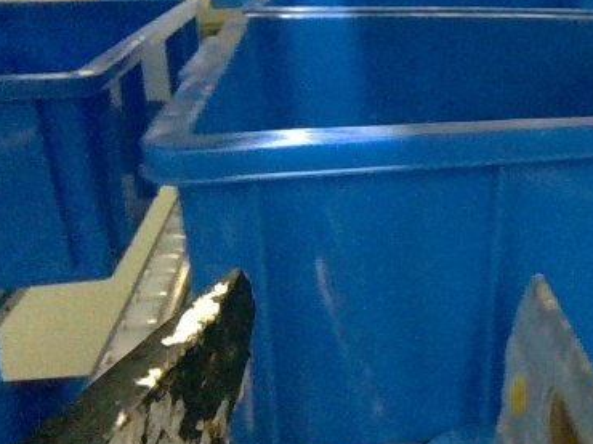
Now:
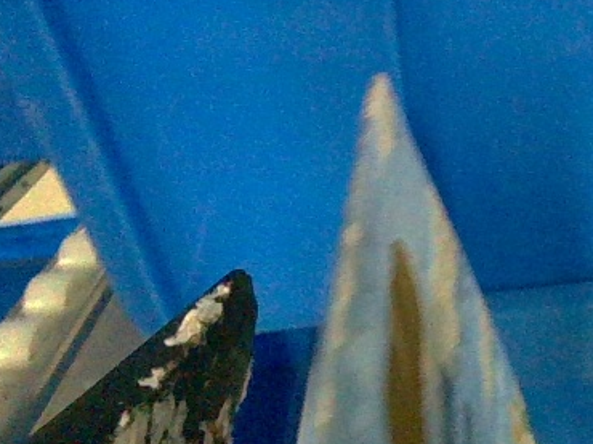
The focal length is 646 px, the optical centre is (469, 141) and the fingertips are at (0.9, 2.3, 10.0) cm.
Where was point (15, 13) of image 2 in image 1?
[236, 207]
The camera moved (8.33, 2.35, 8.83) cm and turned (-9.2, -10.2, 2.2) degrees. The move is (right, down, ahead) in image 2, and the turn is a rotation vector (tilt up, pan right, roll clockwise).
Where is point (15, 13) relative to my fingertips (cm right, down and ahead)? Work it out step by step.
Same point in image 1: (236, 207)
Lens distortion: small
Without the rotation = (236, 207) rotated by (9.2, 10.2, -2.2) degrees = (361, 108)
Shift in x = 361 − 15 = 346 px
Pixels from centre = 361 − 469 = -108 px
Depth = (focal length × move right − pixels from centre × move ahead) ÷ shift = (646 × 8.33 − (-108) × 8.83) ÷ 346 = (5381.18 − (-953.64)) ÷ 346 = 6334.82 ÷ 346 = 18.3 cm
Right of the camera ≈ -13.0 cm
Down from the camera ≈ -3.7 cm
From the fingertips = (right, down, depth) − fingertips = (-13.0, -3.7, 18.3) − (0.9, 2.3, 10.0) = (-13.9, -6.0, 8.3) cm
Between the fingers? no
